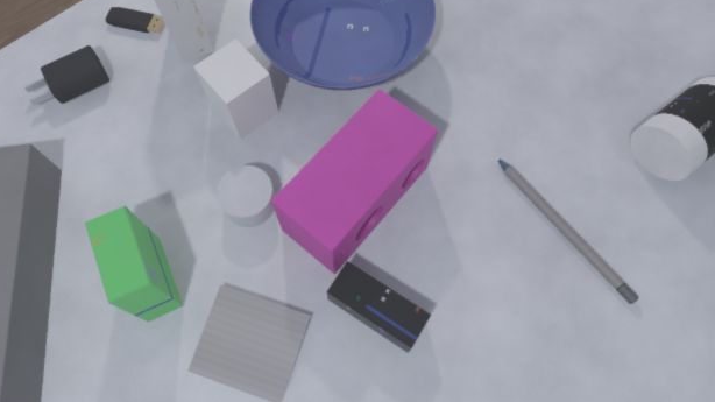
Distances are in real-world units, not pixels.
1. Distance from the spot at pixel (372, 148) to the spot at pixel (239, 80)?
10cm
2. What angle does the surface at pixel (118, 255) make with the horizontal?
0°
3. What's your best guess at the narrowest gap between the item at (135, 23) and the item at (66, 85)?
3cm
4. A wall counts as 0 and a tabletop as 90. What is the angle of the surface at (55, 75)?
90°
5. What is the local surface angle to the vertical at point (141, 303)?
0°
